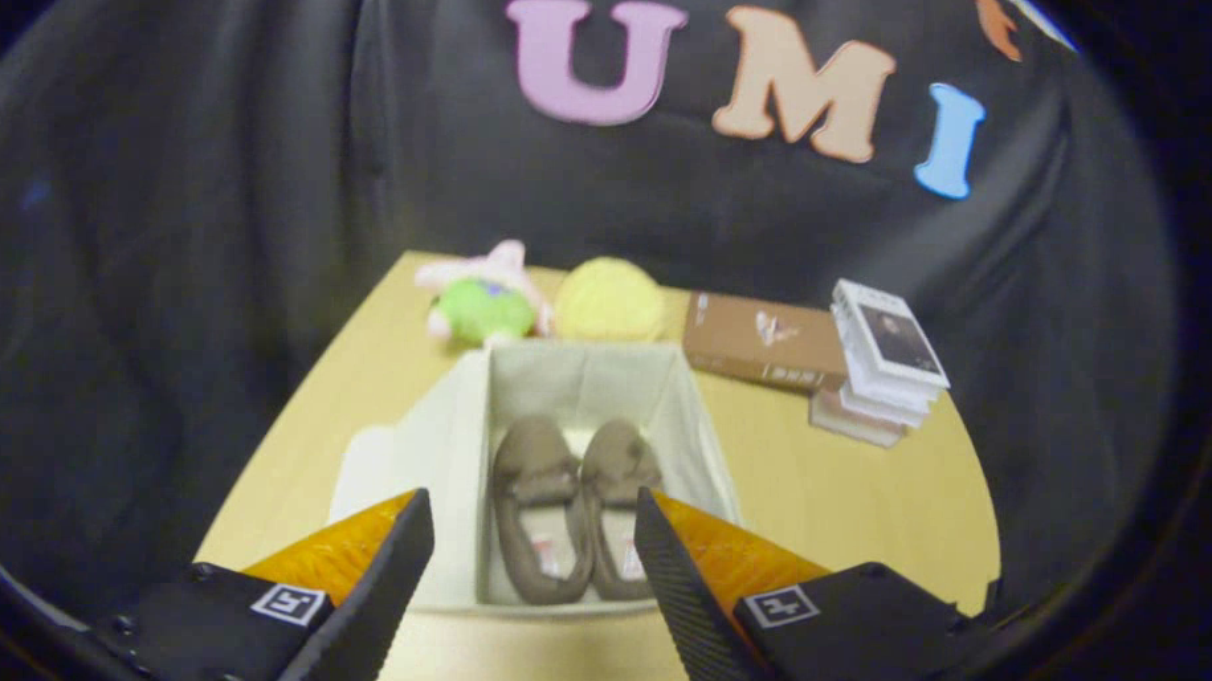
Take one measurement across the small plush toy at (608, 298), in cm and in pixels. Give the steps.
Physical span: about 15.2 cm
Edge pixels: (557, 297), (663, 300)
Apparent span = sqrt((663 - 557)^2 + (300 - 297)^2) = 106 px
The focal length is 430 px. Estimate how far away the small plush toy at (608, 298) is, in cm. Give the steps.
Distance = focal length * physical span / apparent span = 430 * 15.2 / 106 = 61.7 cm
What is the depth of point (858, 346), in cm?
57.2
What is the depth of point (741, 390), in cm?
59.9
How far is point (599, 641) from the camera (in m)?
0.310
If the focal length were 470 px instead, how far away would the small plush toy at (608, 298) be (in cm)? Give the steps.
Distance = focal length * physical span / apparent span = 470 * 15.2 / 106 = 67.4 cm
